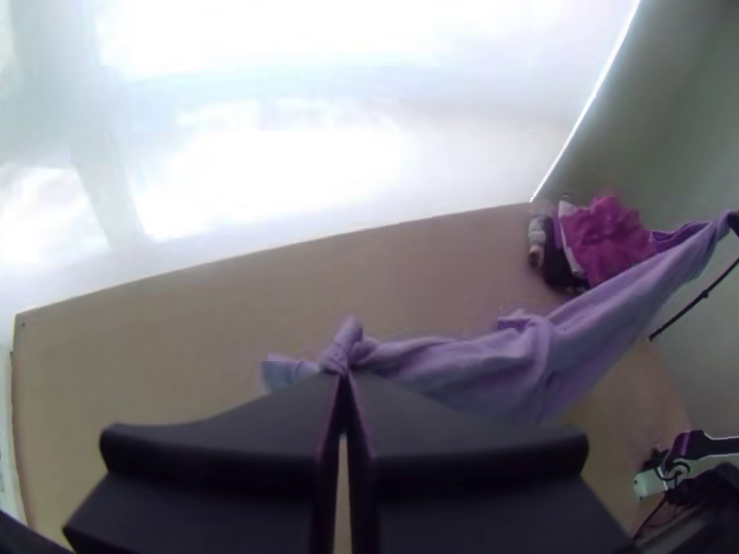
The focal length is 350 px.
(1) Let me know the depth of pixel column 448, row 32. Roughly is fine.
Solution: 56 cm
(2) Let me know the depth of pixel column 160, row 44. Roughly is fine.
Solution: 38 cm
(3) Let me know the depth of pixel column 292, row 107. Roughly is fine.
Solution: 58 cm
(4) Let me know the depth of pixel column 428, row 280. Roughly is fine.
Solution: 59 cm
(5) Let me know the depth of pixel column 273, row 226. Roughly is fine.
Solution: 82 cm
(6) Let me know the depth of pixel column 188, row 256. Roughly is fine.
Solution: 76 cm
